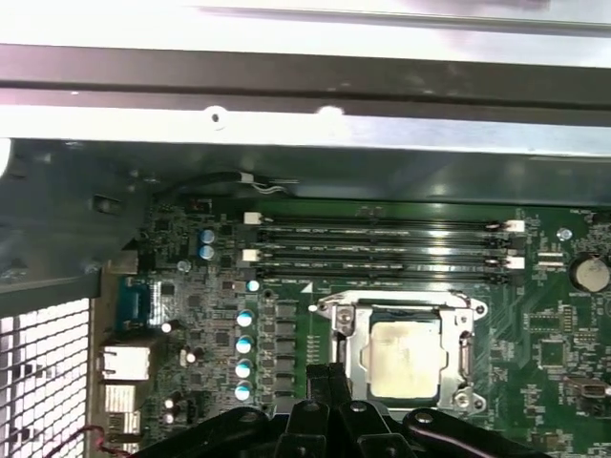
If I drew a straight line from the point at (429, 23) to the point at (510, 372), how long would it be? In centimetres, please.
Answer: 23.1
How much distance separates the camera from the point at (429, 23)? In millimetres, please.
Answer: 254
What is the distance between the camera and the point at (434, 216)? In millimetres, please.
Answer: 225
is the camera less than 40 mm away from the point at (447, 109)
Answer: nope
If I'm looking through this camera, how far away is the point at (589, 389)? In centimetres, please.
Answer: 21.3
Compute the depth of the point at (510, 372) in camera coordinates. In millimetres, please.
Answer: 224
